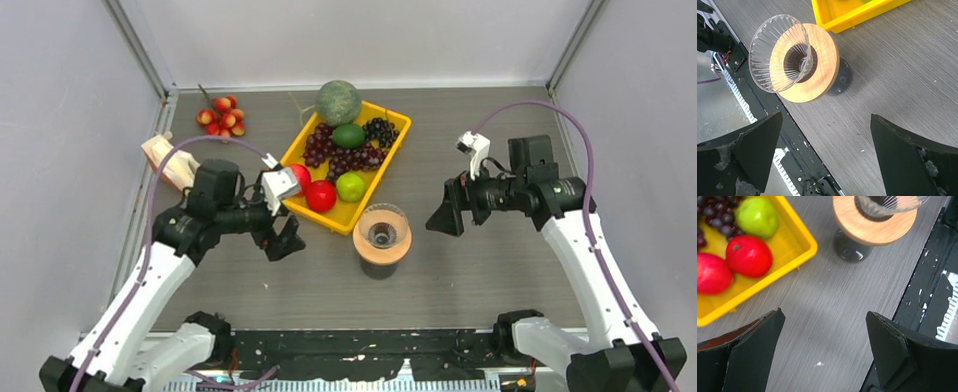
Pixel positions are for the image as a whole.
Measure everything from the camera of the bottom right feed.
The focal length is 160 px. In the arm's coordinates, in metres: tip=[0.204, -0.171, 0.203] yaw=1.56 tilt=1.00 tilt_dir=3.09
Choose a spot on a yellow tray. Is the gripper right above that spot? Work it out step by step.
Yellow tray: at (804, 244)
Where the gripper would land: (820, 314)
Offset right in the picture ≈ -0.034 m
Offset up in the picture ≈ 0.141 m
Picture right, in the arm's axes = (cos(yaw), sin(yaw)) = (cos(1.56), sin(1.56)) = (0.011, 1.000)
Picture up, in the arm's axes = (-sin(yaw), cos(yaw)) = (-1.000, 0.011)
Move = offset right * picture right + offset up * picture up = -0.034 * (0.011, 1.000) + 0.141 * (-1.000, 0.011) = (-0.141, -0.032) m
Target = tip + move = (0.204, -0.171) + (-0.141, -0.032) = (0.063, -0.203) m
Distance to move = sqrt((-0.141)^2 + (-0.032)^2) = 0.145 m
Lined up (within 0.02 m)? 0.145 >= 0.02, so no
